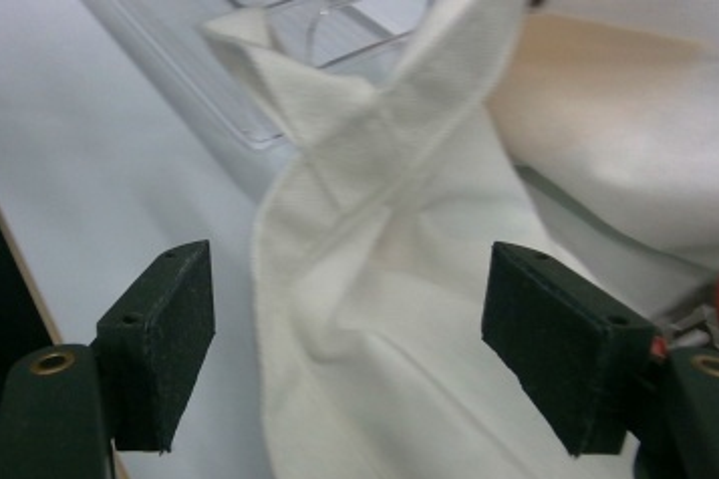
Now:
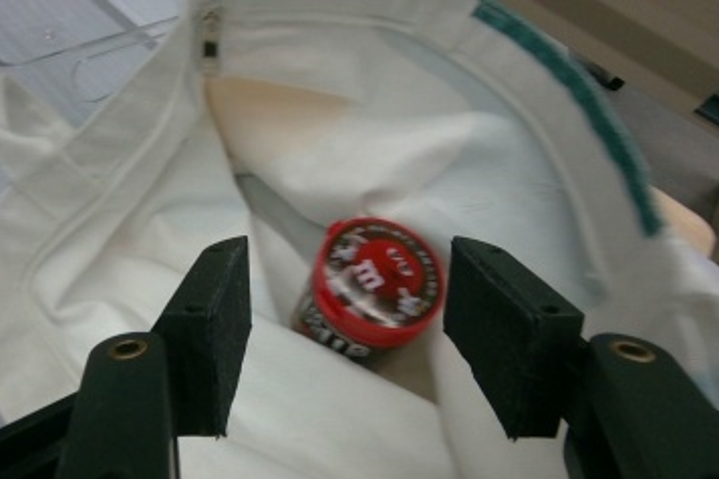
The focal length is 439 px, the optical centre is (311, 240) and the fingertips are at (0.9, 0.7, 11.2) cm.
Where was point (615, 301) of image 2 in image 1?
out of view
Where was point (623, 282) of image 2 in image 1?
out of view
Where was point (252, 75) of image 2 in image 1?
[580, 13]
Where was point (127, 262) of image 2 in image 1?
[392, 278]
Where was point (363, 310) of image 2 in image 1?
out of view
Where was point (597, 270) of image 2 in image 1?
out of view
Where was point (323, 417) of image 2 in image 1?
out of view
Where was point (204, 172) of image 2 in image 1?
[480, 157]
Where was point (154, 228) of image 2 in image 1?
[419, 232]
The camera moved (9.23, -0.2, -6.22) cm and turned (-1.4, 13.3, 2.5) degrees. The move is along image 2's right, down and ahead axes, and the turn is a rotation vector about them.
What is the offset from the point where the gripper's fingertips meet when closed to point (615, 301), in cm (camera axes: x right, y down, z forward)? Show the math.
In image 1: out of view, so can't triangulate
Depth ~ 15.1 cm
Right of the camera = (x - centre x) * depth / focal length = (615 - 311) * 15.1 / 439 = 10.5 cm
Down from the camera = (y - centre y) * depth / focal length = (301 - 240) * 15.1 / 439 = 2.1 cm
From the fingertips = (right, down, depth) - fingertips = (10.5, 2.1, 15.1) - (0.9, 0.7, 11.2) = (9.6, 1.4, 3.9) cm
Between the fingers? no
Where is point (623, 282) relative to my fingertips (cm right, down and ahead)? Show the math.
In image 1: out of view, so can't triangulate
Depth ~ 14.8 cm
Right of the camera = (x - centre x) * depth / focal length = (623 - 311) * 14.8 / 439 = 10.5 cm
Down from the camera = (y - centre y) * depth / focal length = (282 - 240) * 14.8 / 439 = 1.4 cm
From the fingertips = (right, down, depth) - fingertips = (10.5, 1.4, 14.8) - (0.9, 0.7, 11.2) = (9.6, 0.7, 3.6) cm
Between the fingers? no
